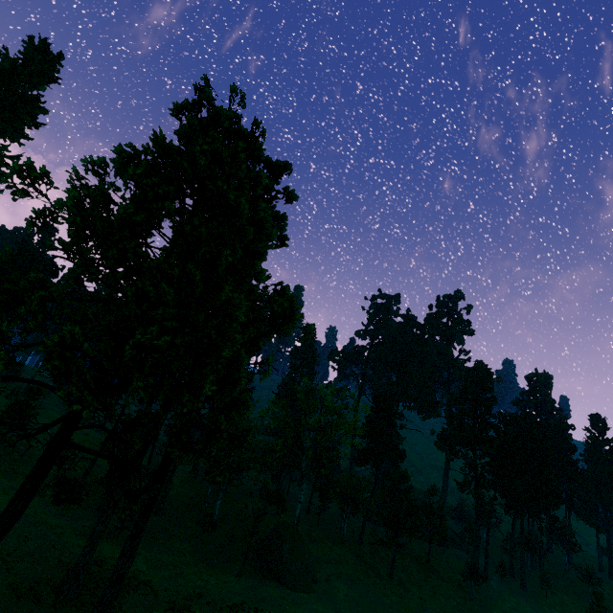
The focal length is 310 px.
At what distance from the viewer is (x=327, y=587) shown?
3719 cm

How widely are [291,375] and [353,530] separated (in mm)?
33492

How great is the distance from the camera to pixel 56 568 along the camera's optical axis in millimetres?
23969

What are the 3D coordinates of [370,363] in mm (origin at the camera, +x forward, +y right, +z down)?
(78812, 16378, 14654)

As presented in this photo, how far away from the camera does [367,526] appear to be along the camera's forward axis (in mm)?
61438

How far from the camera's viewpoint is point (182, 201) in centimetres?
1496

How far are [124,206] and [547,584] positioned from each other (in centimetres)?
8398

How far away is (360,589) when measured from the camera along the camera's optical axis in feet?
128

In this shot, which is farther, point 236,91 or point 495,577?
point 495,577

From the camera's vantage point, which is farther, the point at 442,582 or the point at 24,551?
the point at 442,582

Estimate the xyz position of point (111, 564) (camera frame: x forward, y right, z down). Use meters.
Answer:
(27.72, -17.63, 23.34)

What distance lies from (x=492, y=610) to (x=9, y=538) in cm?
5935

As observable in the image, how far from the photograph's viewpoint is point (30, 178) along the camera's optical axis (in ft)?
29.1

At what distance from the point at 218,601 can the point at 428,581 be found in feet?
112

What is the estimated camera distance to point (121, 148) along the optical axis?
1286 cm

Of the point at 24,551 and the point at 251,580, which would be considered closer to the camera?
the point at 24,551

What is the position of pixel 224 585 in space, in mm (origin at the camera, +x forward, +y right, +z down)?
(30922, -8262, 28168)

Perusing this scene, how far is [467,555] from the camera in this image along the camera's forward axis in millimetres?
61094

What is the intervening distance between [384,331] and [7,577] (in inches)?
2714

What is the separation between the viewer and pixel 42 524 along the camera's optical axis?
94.1 ft

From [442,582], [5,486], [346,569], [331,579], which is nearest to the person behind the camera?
[5,486]

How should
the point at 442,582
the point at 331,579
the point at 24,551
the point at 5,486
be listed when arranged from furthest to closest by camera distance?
the point at 442,582
the point at 331,579
the point at 5,486
the point at 24,551

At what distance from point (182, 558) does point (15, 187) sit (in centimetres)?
4138
